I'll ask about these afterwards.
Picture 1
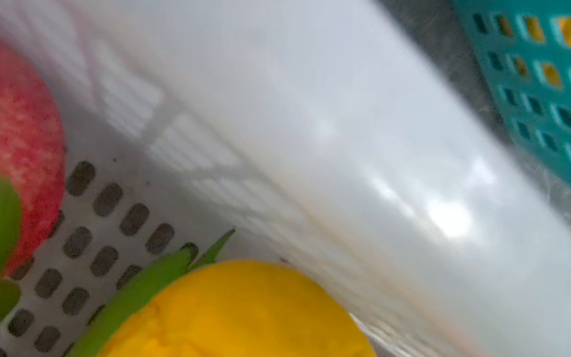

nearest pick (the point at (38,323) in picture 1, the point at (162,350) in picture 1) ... the point at (162,350) in picture 1
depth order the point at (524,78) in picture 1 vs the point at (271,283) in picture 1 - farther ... the point at (524,78) in picture 1
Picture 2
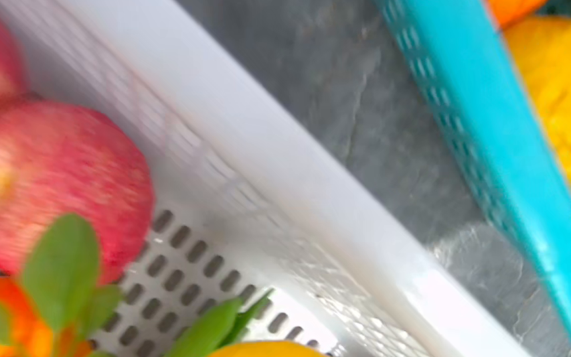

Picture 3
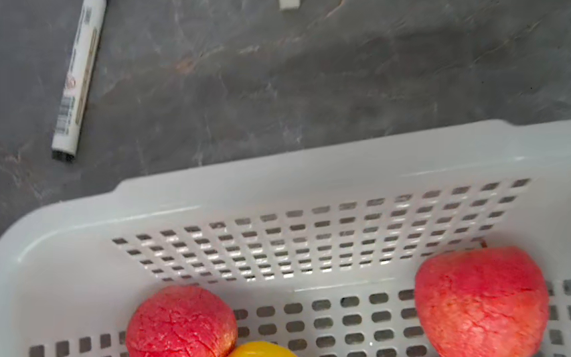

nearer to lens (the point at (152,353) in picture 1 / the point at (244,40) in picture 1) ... the point at (244,40) in picture 1
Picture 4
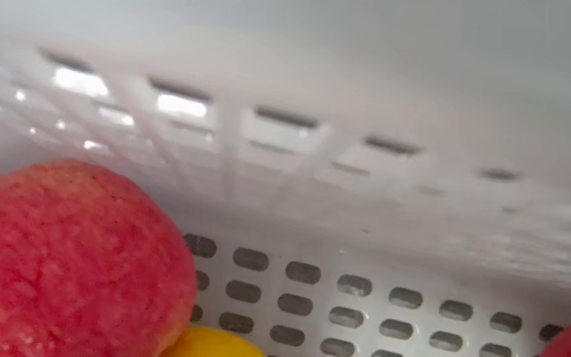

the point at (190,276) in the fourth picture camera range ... 97 mm
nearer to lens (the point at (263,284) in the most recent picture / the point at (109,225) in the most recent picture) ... the point at (109,225) in the most recent picture
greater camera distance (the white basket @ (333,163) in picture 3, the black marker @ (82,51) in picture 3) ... the black marker
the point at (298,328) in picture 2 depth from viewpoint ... 199 mm
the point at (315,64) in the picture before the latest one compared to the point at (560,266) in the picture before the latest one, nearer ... the point at (560,266) in the picture before the latest one
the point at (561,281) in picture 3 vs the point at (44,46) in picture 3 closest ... the point at (561,281) in picture 3
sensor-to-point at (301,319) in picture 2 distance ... 199 mm
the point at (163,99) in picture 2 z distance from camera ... 95 mm
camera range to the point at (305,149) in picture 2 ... 93 mm
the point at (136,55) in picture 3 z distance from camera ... 299 mm
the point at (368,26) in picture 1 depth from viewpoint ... 37 mm
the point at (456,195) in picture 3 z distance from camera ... 176 mm
